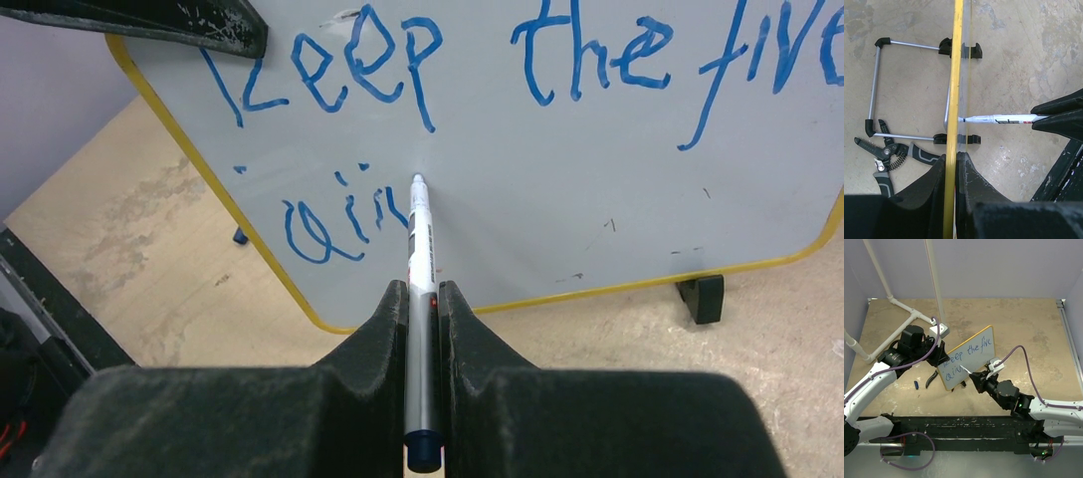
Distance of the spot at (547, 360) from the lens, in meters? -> 0.265 m
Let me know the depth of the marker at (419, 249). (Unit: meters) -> 0.160 m
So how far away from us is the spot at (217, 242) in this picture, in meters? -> 0.388 m
